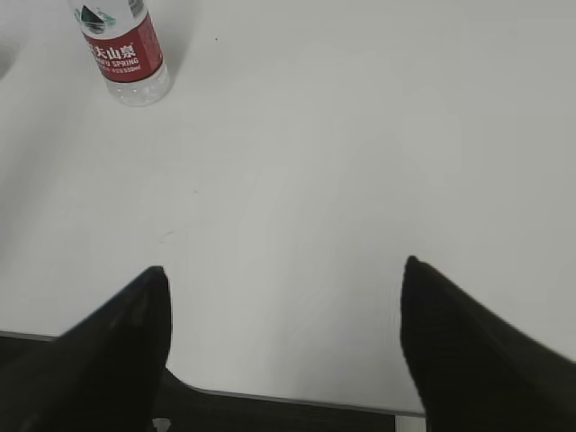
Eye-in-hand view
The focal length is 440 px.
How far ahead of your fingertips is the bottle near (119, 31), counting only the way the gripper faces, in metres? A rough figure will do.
0.31 m.

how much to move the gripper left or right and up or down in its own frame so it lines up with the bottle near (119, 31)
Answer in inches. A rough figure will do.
Left 5 in, up 2 in.

